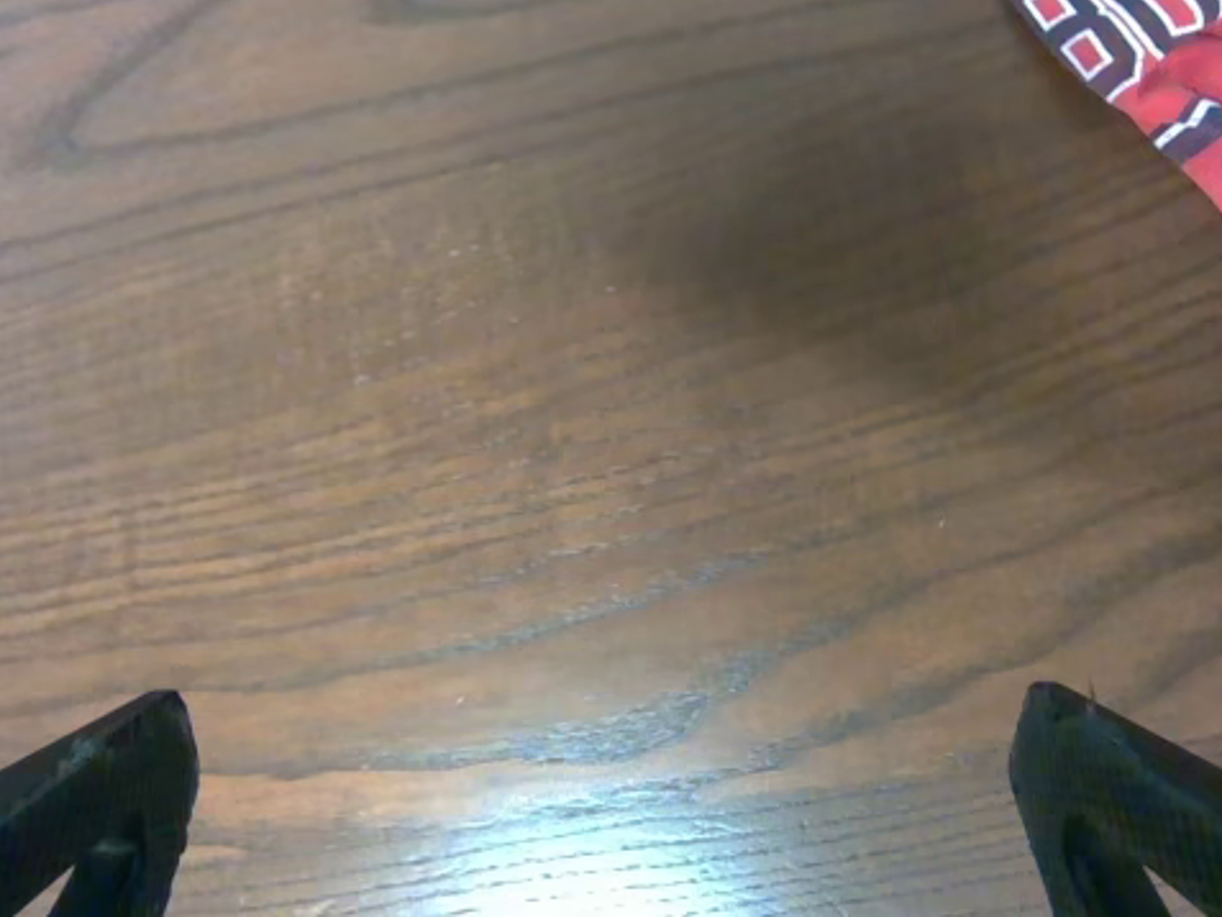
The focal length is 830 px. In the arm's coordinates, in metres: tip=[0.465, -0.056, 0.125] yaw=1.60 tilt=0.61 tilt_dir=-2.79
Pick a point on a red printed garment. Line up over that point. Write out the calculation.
Red printed garment: at (1195, 60)
Where the gripper would land: (705, 655)
Error right in the image ≈ 0.120 m
Error up in the image ≈ 0.144 m
Image right, in the arm's axes = (cos(yaw), sin(yaw)) = (cos(1.60), sin(1.60)) = (-0.029, 1.000)
Image up, in the arm's axes = (-sin(yaw), cos(yaw)) = (-1.000, -0.029)
Move = error right × image right + error up × image up = 0.120 × (-0.029, 1.000) + 0.144 × (-1.000, -0.029) = (-0.147, 0.116) m
Goal = tip + move = (0.465, -0.056) + (-0.147, 0.116) = (0.318, 0.060) m
Length of the move = √((-0.147)² + 0.116²) = 0.187 m
Already lined up (within 0.02 m)? 0.187 ≥ 0.02, so no
